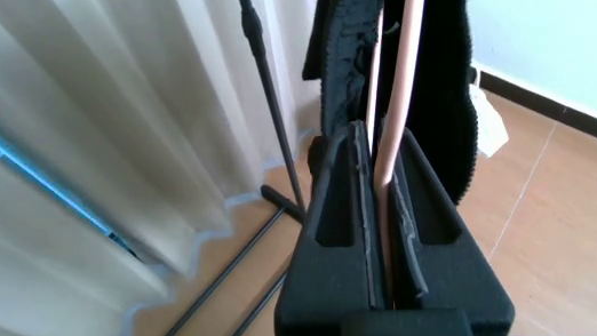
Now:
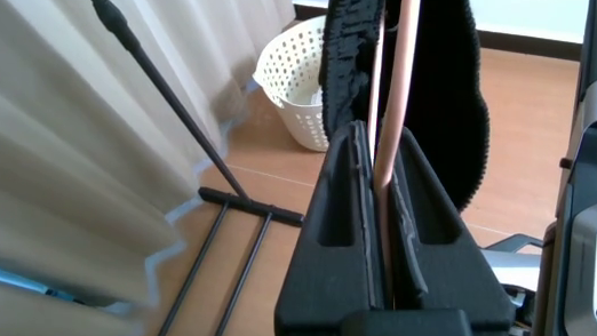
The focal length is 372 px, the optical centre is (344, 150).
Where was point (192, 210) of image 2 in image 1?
[250, 203]
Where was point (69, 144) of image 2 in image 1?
[173, 117]
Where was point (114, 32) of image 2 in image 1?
[249, 39]
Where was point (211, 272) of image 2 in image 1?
[249, 267]
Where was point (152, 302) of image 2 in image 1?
[190, 275]
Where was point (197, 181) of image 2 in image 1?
[262, 176]
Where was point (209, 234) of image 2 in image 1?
[258, 231]
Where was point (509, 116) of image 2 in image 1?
[590, 212]
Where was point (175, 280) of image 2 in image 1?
[216, 263]
